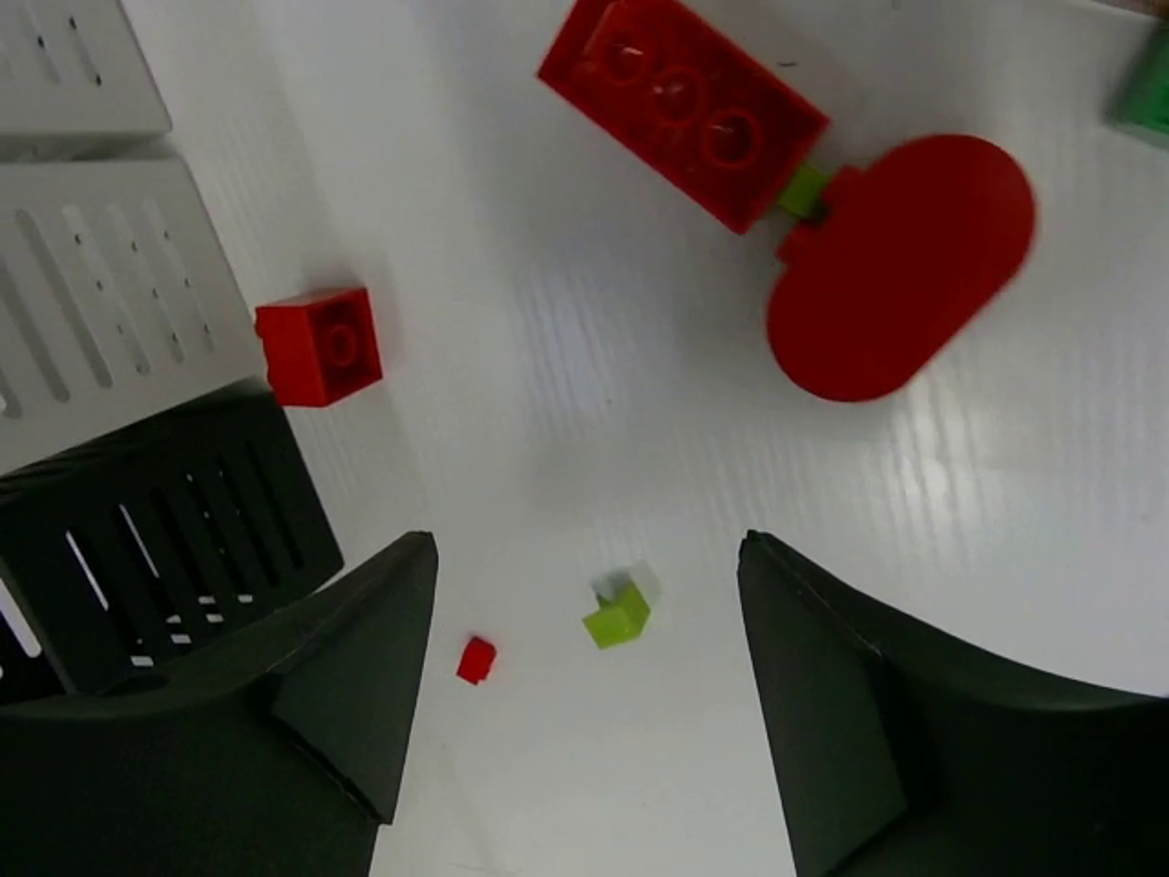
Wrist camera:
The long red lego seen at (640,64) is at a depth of 16.8 cm.
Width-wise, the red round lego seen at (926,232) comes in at 4.4 cm.
